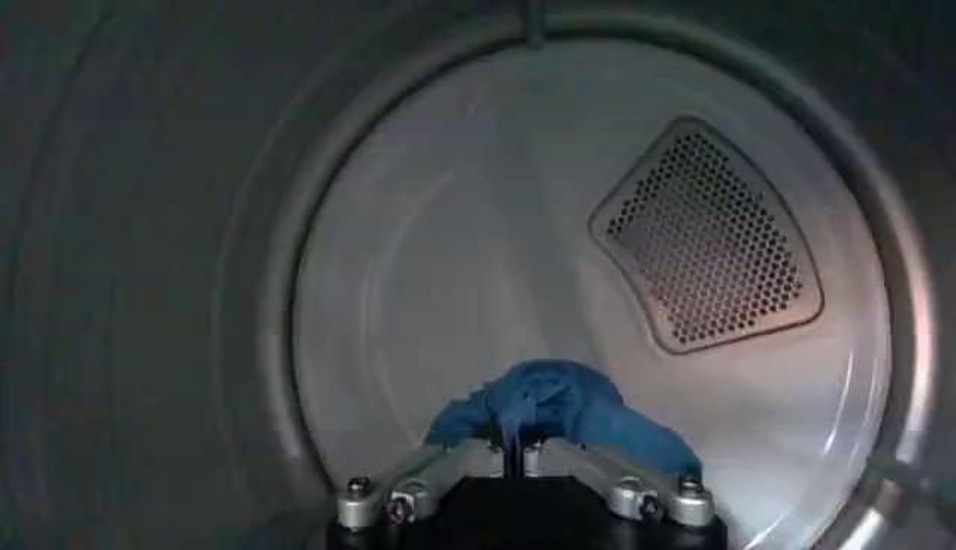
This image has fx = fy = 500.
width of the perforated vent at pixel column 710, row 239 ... 7 inches
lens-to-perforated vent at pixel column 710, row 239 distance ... 20 inches
